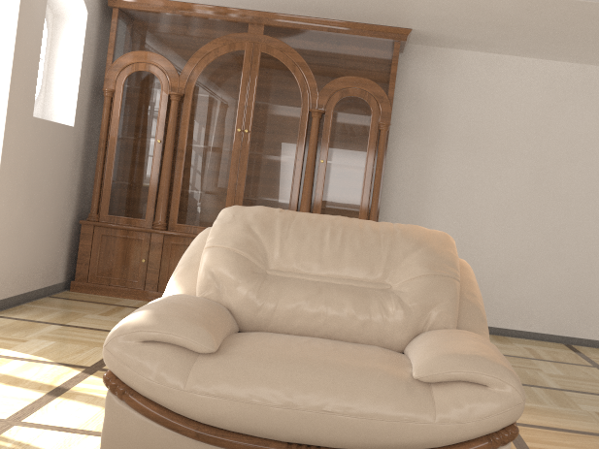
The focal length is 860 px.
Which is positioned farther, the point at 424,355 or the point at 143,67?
the point at 143,67

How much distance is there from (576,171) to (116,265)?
3.76m

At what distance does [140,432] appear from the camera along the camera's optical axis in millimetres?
2684

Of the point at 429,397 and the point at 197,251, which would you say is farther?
the point at 197,251

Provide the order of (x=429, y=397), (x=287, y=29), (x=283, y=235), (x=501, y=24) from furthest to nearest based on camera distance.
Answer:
(x=287, y=29) > (x=501, y=24) > (x=283, y=235) > (x=429, y=397)

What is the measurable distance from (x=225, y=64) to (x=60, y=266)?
1974 millimetres

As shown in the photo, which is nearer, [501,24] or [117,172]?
[501,24]

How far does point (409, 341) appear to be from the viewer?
3.12 m

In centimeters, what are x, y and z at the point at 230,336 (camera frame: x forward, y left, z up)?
(293, 23, -38)

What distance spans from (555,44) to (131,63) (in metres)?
3.22

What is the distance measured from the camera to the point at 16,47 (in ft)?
17.2

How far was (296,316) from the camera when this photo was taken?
123 inches

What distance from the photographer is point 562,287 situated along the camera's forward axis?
701 centimetres

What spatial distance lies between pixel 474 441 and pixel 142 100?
469 centimetres

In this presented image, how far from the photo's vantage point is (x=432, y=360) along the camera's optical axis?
2631mm

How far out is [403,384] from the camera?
103 inches

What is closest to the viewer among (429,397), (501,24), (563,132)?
(429,397)

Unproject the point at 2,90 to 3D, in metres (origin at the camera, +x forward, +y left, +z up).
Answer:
(5.25, 1.79, 0.81)

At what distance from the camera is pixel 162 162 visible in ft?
22.0

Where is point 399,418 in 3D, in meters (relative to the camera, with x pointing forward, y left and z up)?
(2.58, -0.30, -0.58)

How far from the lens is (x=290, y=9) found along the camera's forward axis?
6307 mm

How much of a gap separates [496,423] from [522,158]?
4.75 m

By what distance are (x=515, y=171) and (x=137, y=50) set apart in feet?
10.4
